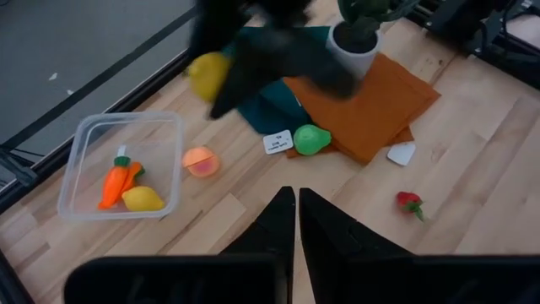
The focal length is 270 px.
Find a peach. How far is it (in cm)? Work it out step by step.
Location: (201, 160)
Endpoints: (189, 149), (213, 173)
Size in pixels = √((213 - 189)² + (173 - 149)²) = 34 px
Actual size ≈ 5.6 cm
Depth = focal length · actual size / size in pixels = 270 · 5.6 / 34 = 44.5 cm
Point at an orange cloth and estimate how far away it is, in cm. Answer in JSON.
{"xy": [380, 100], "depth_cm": 51.3}
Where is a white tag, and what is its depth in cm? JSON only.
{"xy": [277, 141], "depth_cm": 48.7}
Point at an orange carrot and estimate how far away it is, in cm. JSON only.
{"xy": [116, 182], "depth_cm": 43.0}
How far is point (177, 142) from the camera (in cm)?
42.2
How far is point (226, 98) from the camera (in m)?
0.214
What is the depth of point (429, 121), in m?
0.506
